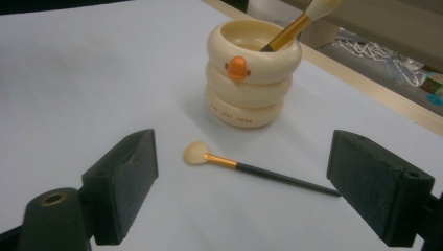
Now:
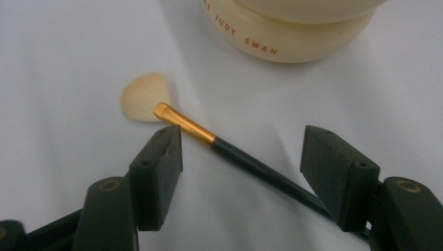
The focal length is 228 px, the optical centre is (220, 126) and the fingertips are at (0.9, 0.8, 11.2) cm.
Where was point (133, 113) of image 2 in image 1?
[192, 160]
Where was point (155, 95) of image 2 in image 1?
[201, 150]
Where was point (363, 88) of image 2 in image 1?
[294, 132]
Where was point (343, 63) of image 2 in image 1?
[280, 124]
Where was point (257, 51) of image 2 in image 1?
[243, 123]
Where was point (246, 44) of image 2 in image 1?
[237, 120]
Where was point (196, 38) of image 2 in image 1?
[209, 125]
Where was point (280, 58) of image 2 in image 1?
[253, 124]
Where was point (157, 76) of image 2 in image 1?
[199, 142]
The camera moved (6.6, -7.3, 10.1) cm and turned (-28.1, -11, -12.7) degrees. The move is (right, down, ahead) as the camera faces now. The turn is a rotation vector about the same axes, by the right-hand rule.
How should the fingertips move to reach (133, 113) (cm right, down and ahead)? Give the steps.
In image 1: (192, 160)
Lens distortion: small
Corrected for the turn = (192, 160) rotated by (28.1, 11, 12.7) degrees = (242, 43)
Parallax in x = 242 − 133 = 109 px
Pixels from centre = 242 − 220 = 22 px
Depth = (focal length × move right − pixels from centre × move ahead) / parallax = (228 × 6.6 − 22 × 10.1) / 109 = (1504.8 − 222.2) / 109 = 1282.6 / 109 = 11.8 cm
Right of the camera = (x − centre x) × depth / focal length = (133 − 220) × 11.8 / 228 = -4.5 cm
Down from the camera = (y − centre y) × depth / focal length = (113 − 126) × 11.8 / 228 = -0.7 cm
From the fingertips = (right, down, depth) − fingertips = (-4.5, -0.7, 11.8) − (0.9, 0.8, 11.2) = (-5.4, -1.5, 0.6) cm
If I closed now, would that point be between the fingertips? no
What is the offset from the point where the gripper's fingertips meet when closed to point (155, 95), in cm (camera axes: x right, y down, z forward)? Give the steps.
In image 1: (201, 150)
Lens distortion: small
Corrected for the turn = (201, 150) rotated by (28.1, 11, 12.7) degrees = (254, 34)
Parallax in x = 254 − 155 = 99 px
Pixels from centre = 254 − 220 = 34 px
Depth = (focal length × move right − pixels from centre × move ahead) / parallax = (228 × 6.6 − 34 × 10.1) / 99 = (1504.8 − 343.4) / 99 = 1161.4 / 99 = 11.7 cm
Right of the camera = (x − centre x) × depth / focal length = (155 − 220) × 11.7 / 228 = -3.3 cm
Down from the camera = (y − centre y) × depth / focal length = (95 − 126) × 11.7 / 228 = -1.6 cm
From the fingertips = (right, down, depth) − fingertips = (-3.3, -1.6, 11.7) − (0.9, 0.8, 11.2) = (-4.2, -2.4, 0.5) cm
If I closed now, would that point be between the fingertips? no
